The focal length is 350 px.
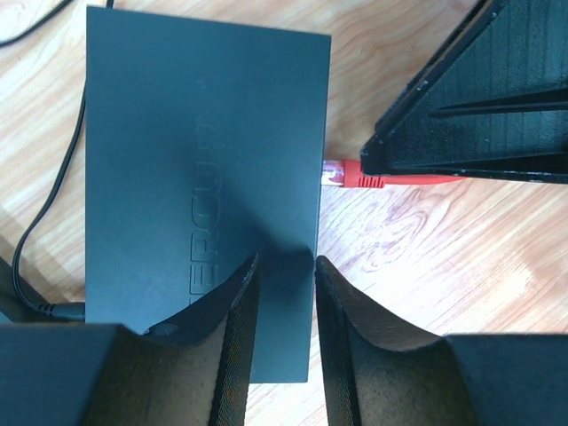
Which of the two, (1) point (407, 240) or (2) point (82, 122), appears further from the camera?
(1) point (407, 240)

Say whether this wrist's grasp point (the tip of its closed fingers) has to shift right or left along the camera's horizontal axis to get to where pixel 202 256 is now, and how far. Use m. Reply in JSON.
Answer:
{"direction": "left", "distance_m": 0.037}

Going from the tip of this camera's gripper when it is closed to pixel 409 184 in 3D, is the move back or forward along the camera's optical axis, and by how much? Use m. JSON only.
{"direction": "forward", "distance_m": 0.025}

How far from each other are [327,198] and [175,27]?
10.3 cm

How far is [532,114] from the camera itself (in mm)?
111

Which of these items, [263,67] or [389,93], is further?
[389,93]

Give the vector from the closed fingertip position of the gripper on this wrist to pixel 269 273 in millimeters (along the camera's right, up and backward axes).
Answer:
(-8, -5, -5)

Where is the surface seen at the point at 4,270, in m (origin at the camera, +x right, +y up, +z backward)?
(-0.133, -0.025, -0.159)

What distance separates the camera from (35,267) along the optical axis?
0.545ft

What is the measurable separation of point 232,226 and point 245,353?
0.209ft

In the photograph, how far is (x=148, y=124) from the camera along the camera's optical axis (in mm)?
141

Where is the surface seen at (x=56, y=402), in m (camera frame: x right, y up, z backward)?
(-0.020, -0.016, -0.029)

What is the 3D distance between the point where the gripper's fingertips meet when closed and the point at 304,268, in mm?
11

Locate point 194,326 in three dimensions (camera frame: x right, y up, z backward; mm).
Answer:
(-20, -23, -73)

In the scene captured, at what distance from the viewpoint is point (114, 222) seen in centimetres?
14.4

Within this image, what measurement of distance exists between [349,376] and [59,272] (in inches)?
6.31

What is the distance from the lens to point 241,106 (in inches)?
5.70

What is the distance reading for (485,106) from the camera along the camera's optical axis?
0.382 ft

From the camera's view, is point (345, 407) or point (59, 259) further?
point (59, 259)

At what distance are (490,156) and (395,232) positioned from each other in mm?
72

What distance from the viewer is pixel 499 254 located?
19.6 centimetres

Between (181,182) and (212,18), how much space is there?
8.2cm

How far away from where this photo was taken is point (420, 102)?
0.12 meters

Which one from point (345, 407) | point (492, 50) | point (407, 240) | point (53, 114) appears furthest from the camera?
point (407, 240)

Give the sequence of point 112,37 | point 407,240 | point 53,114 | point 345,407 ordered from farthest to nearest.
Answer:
point 407,240 > point 53,114 > point 112,37 > point 345,407

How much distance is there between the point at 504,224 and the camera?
0.638ft
